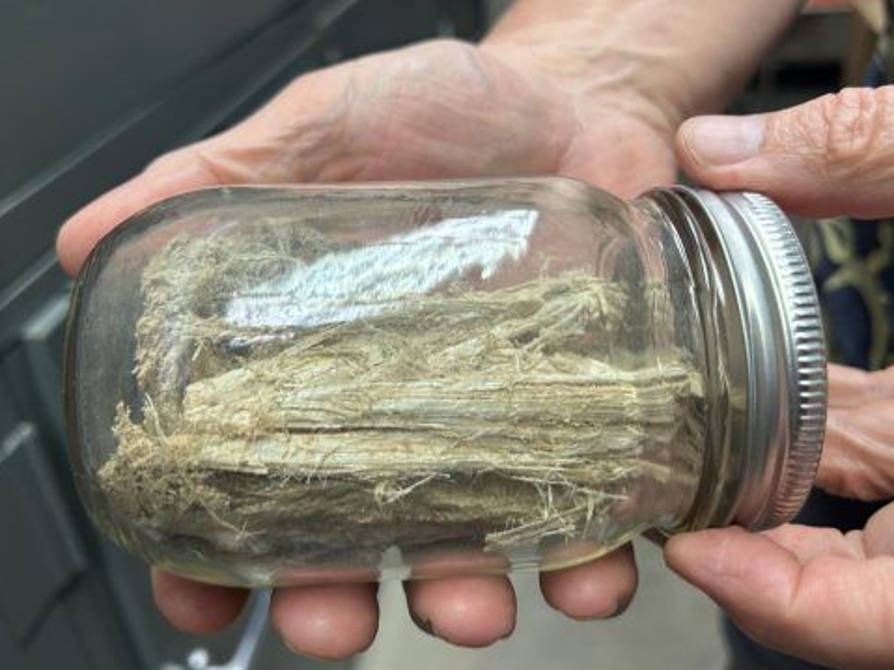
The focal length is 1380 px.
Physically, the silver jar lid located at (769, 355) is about 59mm in length.
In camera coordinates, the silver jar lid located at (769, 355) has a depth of 244mm.
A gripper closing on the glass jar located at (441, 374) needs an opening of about 71mm.
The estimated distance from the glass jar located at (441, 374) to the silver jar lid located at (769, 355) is 58mm.
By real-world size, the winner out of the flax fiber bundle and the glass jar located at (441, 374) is the glass jar.
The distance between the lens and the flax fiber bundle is 244mm.
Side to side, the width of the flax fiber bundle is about 46mm.
